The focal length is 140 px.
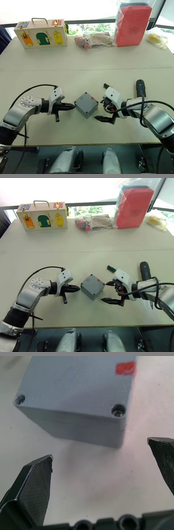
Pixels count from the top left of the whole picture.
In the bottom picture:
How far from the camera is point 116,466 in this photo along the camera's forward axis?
4.69 inches

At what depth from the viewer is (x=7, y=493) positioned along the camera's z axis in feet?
0.208

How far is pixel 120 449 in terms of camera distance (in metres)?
0.124

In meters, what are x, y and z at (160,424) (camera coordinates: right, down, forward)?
(0.065, -0.016, 0.123)

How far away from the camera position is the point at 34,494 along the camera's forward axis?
7.2 centimetres

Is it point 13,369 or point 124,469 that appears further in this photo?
point 13,369

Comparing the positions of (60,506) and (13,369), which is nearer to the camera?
(60,506)

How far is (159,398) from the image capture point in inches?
5.18

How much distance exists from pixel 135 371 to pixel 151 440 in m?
0.047

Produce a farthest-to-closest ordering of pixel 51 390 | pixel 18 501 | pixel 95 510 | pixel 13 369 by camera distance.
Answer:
pixel 13 369, pixel 95 510, pixel 51 390, pixel 18 501

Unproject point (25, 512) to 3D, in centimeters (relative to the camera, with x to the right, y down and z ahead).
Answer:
(-2.8, 3.1, 6.3)

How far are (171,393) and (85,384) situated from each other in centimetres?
9.8

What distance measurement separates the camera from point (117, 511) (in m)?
0.107

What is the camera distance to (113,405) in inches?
2.92

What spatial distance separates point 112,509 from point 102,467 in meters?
0.034

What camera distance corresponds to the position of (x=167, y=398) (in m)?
0.131

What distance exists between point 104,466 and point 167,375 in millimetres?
112
